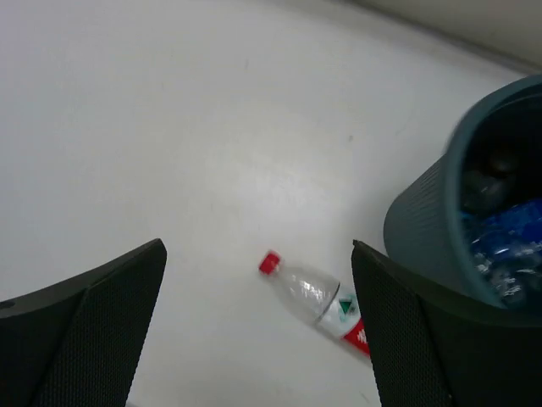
1. Which gripper side, right or left, should face away from the red-labelled bottle at pixel (315, 296) for a sideways push, as the camera sees it? Format: JSON
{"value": "left"}
2. Suppose the teal-grey bin at pixel (424, 239) gets nudged to the right in the picture; would it end up more centred? Format: JSON
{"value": "no"}
